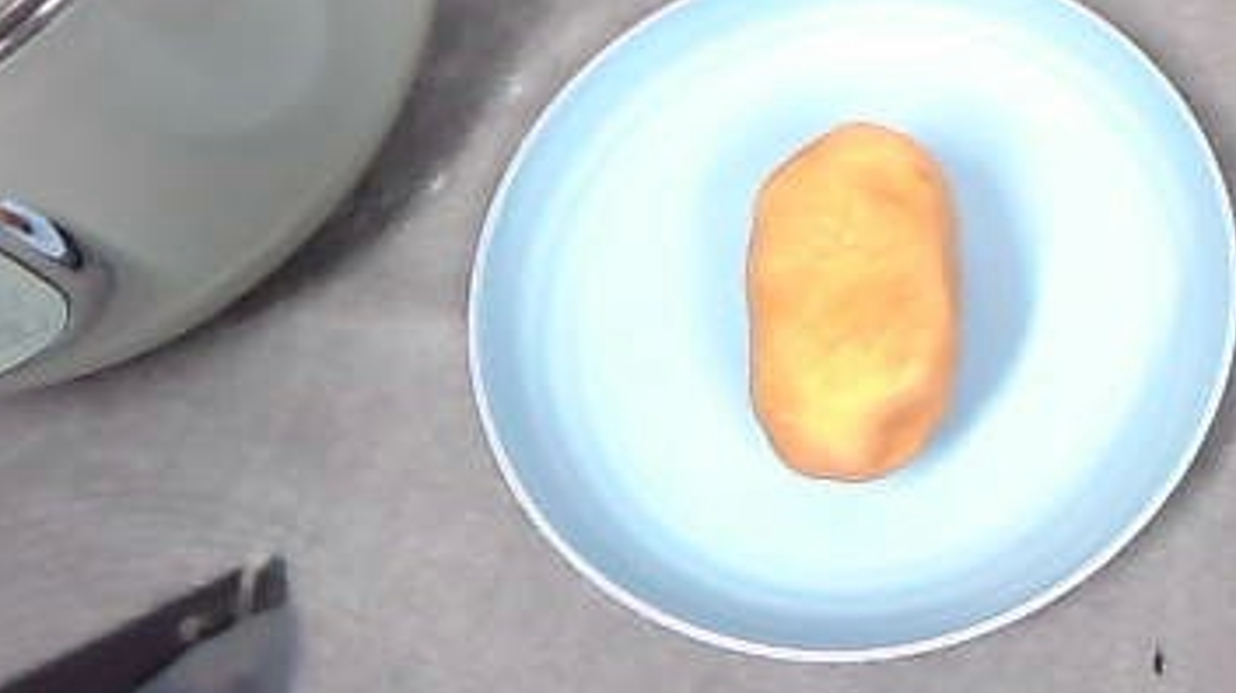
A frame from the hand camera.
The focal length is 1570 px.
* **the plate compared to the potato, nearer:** The potato.
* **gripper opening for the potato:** 4.9 cm.
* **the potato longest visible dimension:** 8.8 cm.
